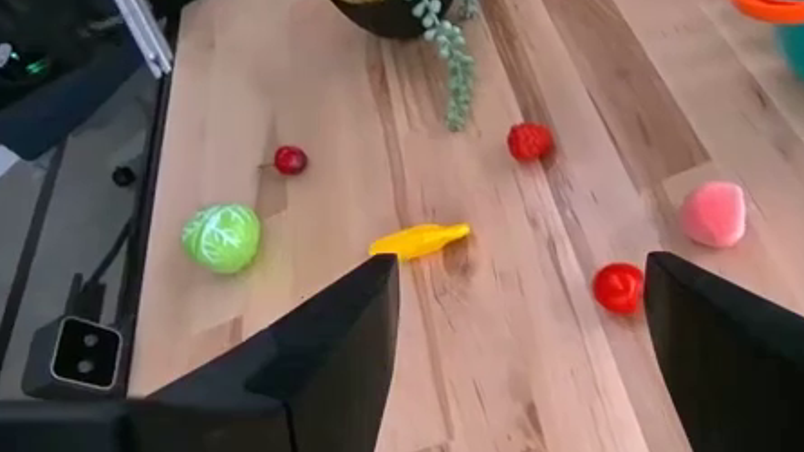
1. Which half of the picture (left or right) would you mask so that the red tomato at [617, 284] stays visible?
left
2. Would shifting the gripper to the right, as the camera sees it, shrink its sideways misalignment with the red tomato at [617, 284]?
yes
